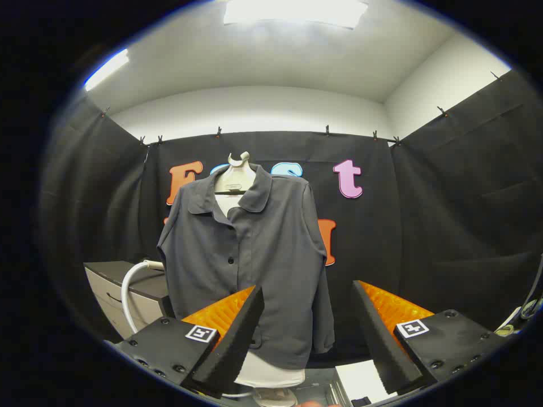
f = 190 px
### Not the pixel distance, the real one: how far is pixel 320,126 from pixel 426,236?
[A] 135.1 cm
[B] 233.6 cm
A

### Compare the depth of pixel 426,236 and pixel 378,277; which is closer to the camera?
[A] pixel 426,236
[B] pixel 378,277
A

### In terms of distance to the camera, which is greater: pixel 223,241 or pixel 300,111?
[A] pixel 300,111
[B] pixel 223,241
A

### Pixel 320,126 and pixel 294,259: which of them is farther from the lens?
[A] pixel 294,259
[B] pixel 320,126
B

### Find out if pixel 193,246 is farther than 90 cm from the camera
[A] No
[B] Yes
A

### Checking: how far is pixel 294,259 from pixel 378,277?
[A] 46.1 cm
[B] 173.6 cm
[C] 89.4 cm
C

### Find the real distance, not the image one, between pixel 223,241 and pixel 300,111.
[A] 94.8 cm
[B] 163.0 cm
B

